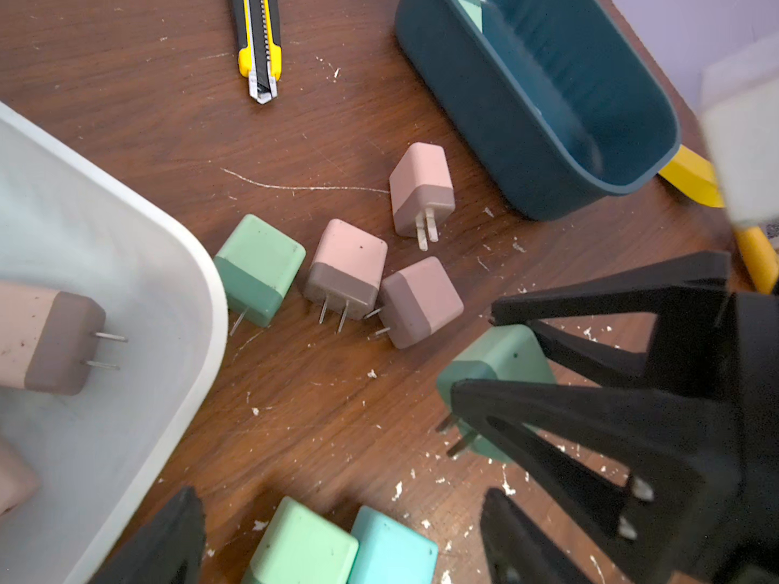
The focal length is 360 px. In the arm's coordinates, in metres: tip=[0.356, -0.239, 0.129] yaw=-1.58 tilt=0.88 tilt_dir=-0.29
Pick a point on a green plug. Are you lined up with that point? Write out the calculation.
Green plug: pixel (299, 547)
Spot straight below the gripper: (273, 467)
Offset right in the picture ~ 0.009 m
Offset up in the picture ~ -0.029 m
Picture right, in the arm's axes = (cos(yaw), sin(yaw)) = (cos(-1.58), sin(-1.58)) = (-0.009, -1.000)
Picture up, in the arm's axes = (-sin(yaw), cos(yaw)) = (1.000, -0.009)
Move = offset right * picture right + offset up * picture up = 0.009 * (-0.009, -1.000) + (-0.029) * (1.000, -0.009) = (-0.029, -0.009) m
Goal = tip + move = (0.356, -0.239) + (-0.029, -0.009) = (0.327, -0.248) m
Length of the move = sqrt((-0.029)**2 + (-0.009)**2) = 0.030 m
Lined up (within 0.02 m)? 0.030 >= 0.02, so no
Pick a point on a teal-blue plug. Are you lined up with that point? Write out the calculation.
Teal-blue plug: pixel (396, 550)
Spot straight below the gripper: (273, 467)
Offset right in the picture ~ 0.057 m
Offset up in the picture ~ -0.034 m
Picture right, in the arm's axes = (cos(yaw), sin(yaw)) = (cos(-1.58), sin(-1.58)) = (-0.009, -1.000)
Picture up, in the arm's axes = (-sin(yaw), cos(yaw)) = (1.000, -0.009)
Move = offset right * picture right + offset up * picture up = 0.057 * (-0.009, -1.000) + (-0.034) * (1.000, -0.009) = (-0.035, -0.057) m
Goal = tip + move = (0.356, -0.239) + (-0.035, -0.057) = (0.321, -0.296) m
Length of the move = sqrt((-0.035)**2 + (-0.057)**2) = 0.067 m
Lined up (within 0.02 m)? 0.067 >= 0.02, so no
